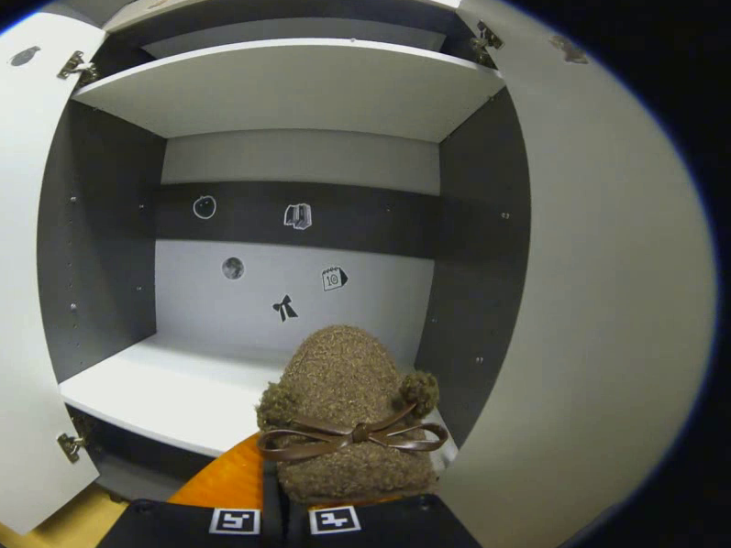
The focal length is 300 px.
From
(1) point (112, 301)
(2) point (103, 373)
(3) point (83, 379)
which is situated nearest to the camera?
(3) point (83, 379)

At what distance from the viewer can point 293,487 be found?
0.08 meters

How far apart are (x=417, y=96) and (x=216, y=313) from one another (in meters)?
0.51

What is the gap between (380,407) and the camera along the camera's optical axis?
12.3cm

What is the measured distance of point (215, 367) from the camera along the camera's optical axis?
374mm

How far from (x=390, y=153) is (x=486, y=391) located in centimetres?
42.2

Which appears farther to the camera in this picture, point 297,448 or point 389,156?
point 389,156

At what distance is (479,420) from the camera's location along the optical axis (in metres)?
0.21

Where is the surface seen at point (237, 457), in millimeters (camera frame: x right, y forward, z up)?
(-48, 91, -87)

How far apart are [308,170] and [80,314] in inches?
17.07

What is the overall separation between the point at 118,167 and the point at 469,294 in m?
0.53

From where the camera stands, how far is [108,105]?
22.2cm

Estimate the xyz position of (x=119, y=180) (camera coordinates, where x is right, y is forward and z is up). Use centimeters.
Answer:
(-35.5, 30.9, 18.0)

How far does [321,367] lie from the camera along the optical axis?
14.0cm

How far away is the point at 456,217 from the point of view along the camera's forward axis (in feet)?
1.32

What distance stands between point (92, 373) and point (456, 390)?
481 mm

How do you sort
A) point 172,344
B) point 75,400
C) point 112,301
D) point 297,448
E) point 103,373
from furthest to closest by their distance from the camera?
point 172,344 > point 112,301 > point 103,373 > point 75,400 > point 297,448

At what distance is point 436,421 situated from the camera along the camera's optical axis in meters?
0.31

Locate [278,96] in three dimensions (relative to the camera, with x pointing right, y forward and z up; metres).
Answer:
(-0.094, 0.322, 0.282)

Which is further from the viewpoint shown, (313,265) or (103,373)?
(313,265)

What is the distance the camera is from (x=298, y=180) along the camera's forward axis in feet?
1.50

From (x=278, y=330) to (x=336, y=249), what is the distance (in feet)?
0.60
